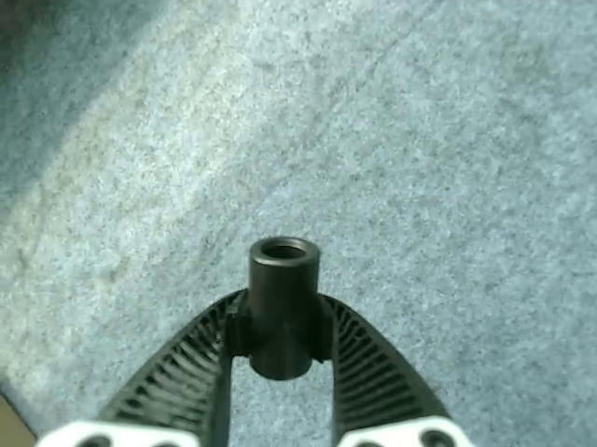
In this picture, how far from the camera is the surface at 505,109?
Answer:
That's 16.6cm.
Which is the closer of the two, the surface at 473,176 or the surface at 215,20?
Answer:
The surface at 473,176, by the look of it.
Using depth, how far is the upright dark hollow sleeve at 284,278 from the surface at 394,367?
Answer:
About 3.3cm.
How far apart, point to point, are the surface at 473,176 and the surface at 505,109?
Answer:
Close to 3.0cm.
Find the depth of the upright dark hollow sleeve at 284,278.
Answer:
10.6cm or so.
